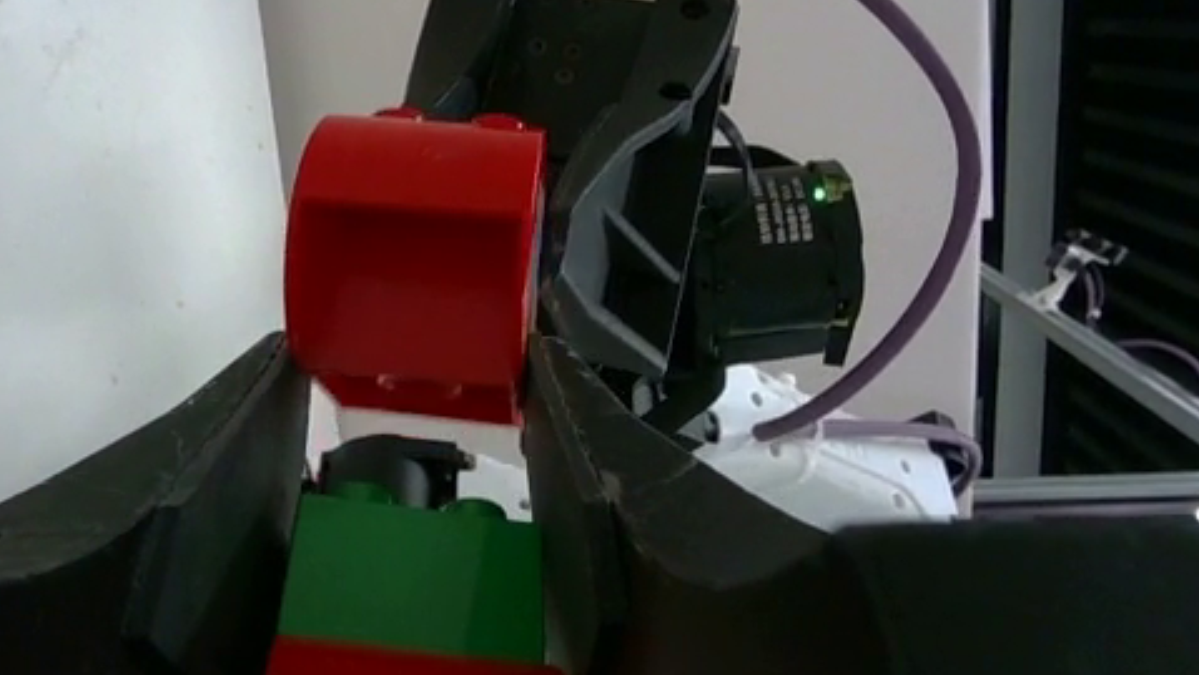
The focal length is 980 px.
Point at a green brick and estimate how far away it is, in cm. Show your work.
Position in the image: (442, 583)
Edges: (290, 562), (540, 587)
Apparent size = √((540 - 290)² + (587 - 562)²) = 251 px
Real size ≈ 2.8 cm
Distance from the camera = focal length × real size / apparent size = 980 × 2.8 / 251 = 10.9 cm
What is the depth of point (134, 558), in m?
0.07
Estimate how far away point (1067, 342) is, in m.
1.41
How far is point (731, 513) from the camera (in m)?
0.08
